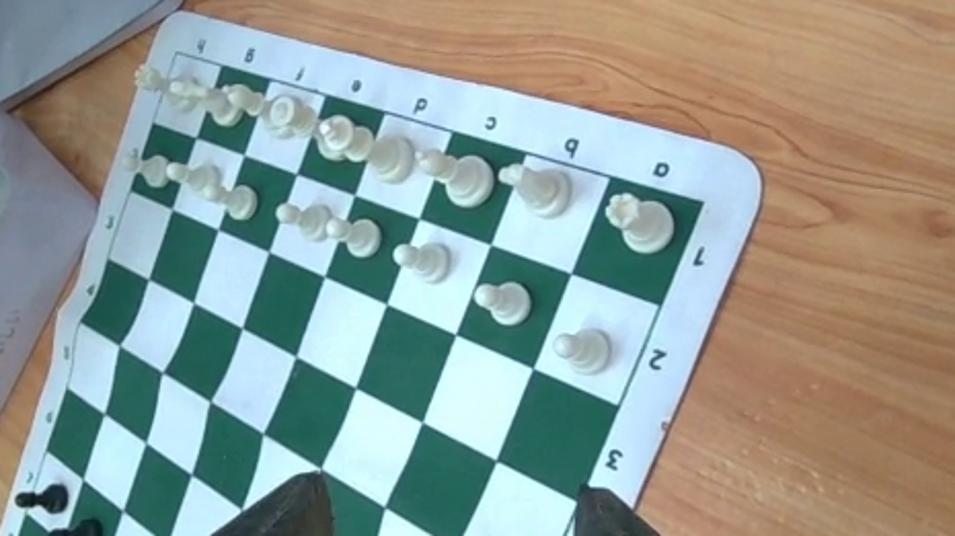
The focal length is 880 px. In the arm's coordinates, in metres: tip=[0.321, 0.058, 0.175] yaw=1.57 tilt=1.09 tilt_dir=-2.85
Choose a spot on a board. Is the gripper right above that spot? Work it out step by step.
Board: at (265, 358)
Spot straight below the gripper: (708, 504)
Error right in the image ≈ -0.197 m
Error up in the image ≈ 0.067 m
Image right, in the arm's axes = (cos(yaw), sin(yaw)) = (cos(1.57), sin(1.57)) = (0.001, 1.000)
Image up, in the arm's axes = (-sin(yaw), cos(yaw)) = (-1.000, 0.001)
Move = error right * image right + error up * image up = -0.197 * (0.001, 1.000) + 0.067 * (-1.000, 0.001) = (-0.067, -0.197) m
New position = tip + move = (0.321, 0.058) + (-0.067, -0.197) = (0.254, -0.139) m
Distance to move = sqrt((-0.067)^2 + (-0.197)^2) = 0.208 m
Lined up (within 0.02 m)? 0.208 >= 0.02, so no
